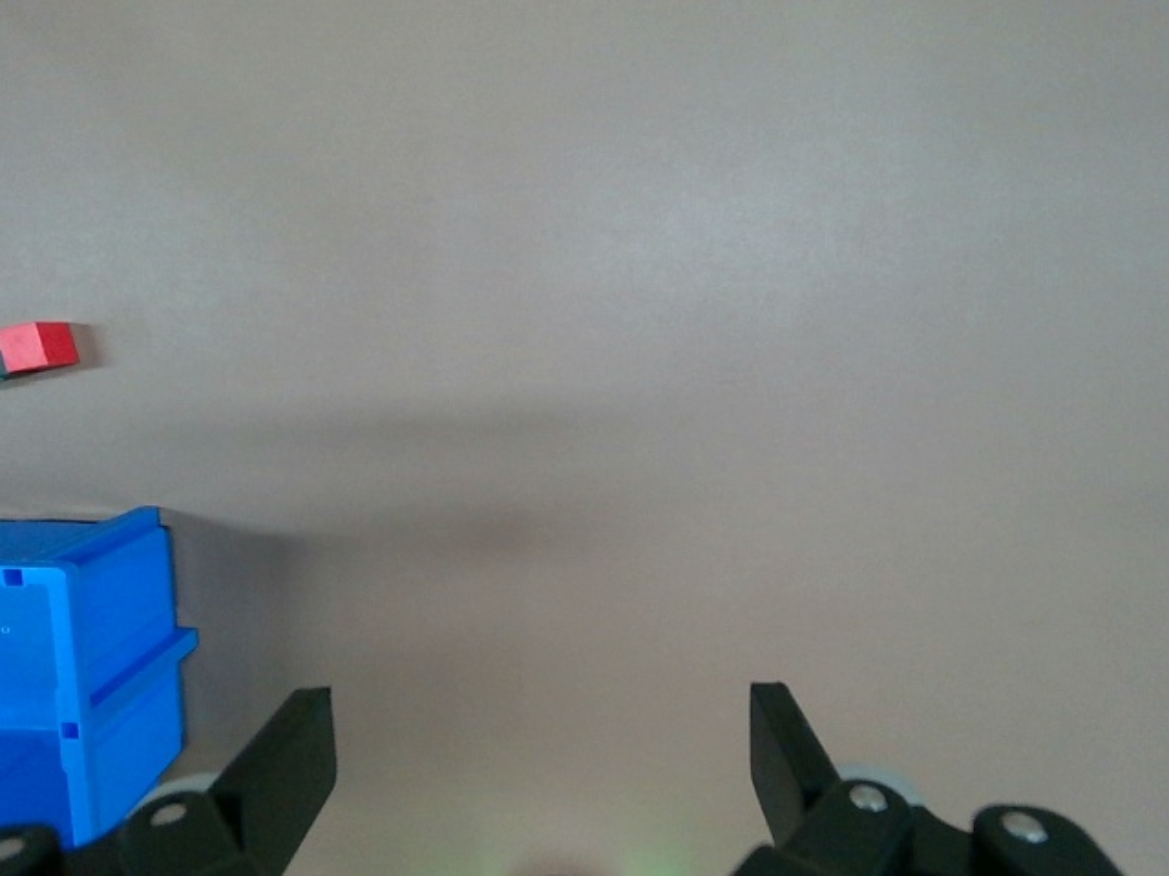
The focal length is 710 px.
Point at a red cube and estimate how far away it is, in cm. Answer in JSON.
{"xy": [30, 345], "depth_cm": 57.3}
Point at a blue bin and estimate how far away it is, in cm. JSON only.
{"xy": [95, 646], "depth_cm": 52.9}
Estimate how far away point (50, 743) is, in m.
0.649
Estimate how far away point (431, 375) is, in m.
0.599
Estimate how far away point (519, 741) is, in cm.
66.0
